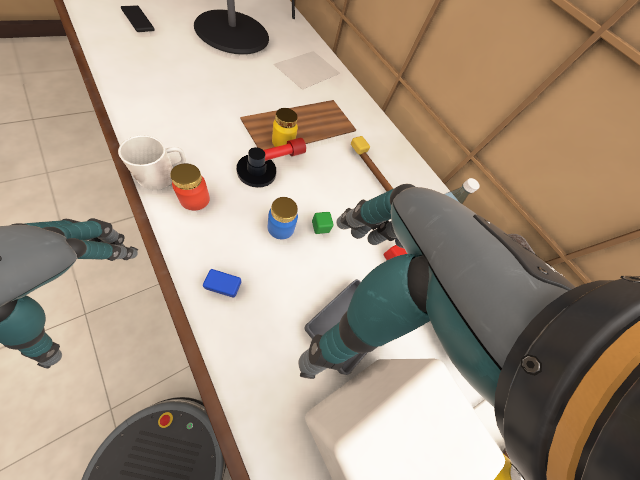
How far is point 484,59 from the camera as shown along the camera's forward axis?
69.5cm

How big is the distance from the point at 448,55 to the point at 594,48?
345 millimetres

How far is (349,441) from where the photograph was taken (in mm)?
299

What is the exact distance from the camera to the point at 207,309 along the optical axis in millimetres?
525

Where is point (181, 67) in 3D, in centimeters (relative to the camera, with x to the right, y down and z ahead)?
(-45.9, -57.2, 82.1)

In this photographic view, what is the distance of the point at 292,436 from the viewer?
464 millimetres

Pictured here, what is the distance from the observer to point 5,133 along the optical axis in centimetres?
147.0

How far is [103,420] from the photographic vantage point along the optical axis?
40.83 inches

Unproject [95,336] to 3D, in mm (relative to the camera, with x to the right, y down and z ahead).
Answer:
(-1045, 449, 1152)

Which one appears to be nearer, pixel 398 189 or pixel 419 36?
pixel 398 189

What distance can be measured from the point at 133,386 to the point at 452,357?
1.49 m

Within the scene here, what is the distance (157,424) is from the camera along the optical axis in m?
0.91

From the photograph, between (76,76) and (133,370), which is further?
(76,76)

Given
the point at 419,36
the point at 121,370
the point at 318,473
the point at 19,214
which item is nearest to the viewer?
the point at 318,473

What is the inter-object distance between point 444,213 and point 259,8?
1.45 meters

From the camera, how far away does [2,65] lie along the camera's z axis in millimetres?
1667

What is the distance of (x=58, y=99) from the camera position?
1651mm

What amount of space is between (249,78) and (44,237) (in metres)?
0.89

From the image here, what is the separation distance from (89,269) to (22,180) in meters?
0.69

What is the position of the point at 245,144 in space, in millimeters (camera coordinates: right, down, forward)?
(-223, -286, 741)

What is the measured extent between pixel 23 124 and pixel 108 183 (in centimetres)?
66.9

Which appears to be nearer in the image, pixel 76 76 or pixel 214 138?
pixel 214 138

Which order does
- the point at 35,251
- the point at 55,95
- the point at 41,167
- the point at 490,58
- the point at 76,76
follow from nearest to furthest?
the point at 35,251
the point at 490,58
the point at 41,167
the point at 55,95
the point at 76,76
